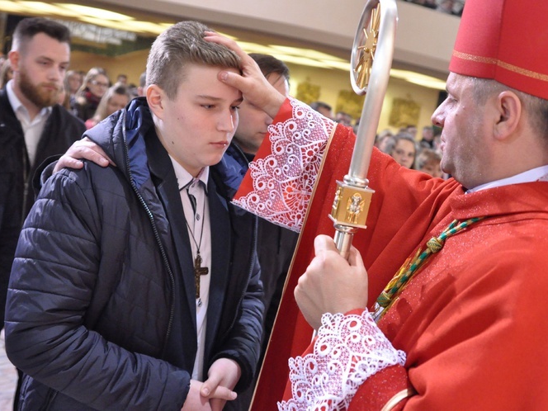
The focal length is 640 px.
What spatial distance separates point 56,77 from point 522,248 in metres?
3.02

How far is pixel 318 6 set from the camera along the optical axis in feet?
34.7

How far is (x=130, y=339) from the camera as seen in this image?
1801 mm

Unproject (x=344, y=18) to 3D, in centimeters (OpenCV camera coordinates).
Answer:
(118, -312, 1073)

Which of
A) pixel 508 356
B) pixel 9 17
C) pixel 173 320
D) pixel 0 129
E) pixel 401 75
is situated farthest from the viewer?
pixel 401 75

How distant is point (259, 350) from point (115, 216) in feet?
2.32

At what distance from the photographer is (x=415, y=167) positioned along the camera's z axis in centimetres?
745

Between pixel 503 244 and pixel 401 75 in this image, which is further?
pixel 401 75

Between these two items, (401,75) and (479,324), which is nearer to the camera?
(479,324)

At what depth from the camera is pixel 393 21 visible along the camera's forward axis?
1.43 metres

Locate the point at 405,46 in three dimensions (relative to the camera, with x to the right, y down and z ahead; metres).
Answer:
(2.34, -2.83, 11.41)

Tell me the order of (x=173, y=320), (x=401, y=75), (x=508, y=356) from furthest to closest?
(x=401, y=75) → (x=173, y=320) → (x=508, y=356)

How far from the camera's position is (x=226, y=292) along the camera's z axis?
203 cm

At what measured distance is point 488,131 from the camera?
1512 mm

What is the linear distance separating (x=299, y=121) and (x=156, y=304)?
710mm

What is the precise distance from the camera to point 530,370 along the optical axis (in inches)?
50.3

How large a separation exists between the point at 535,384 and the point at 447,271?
320 millimetres

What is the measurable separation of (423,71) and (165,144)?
12.4 m

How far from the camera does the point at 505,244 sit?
1.40 m

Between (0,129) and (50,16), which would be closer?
(0,129)

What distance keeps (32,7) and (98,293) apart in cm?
1156

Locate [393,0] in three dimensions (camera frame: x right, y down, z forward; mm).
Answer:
(278, -477, 1494)

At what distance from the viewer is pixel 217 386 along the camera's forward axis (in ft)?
6.13
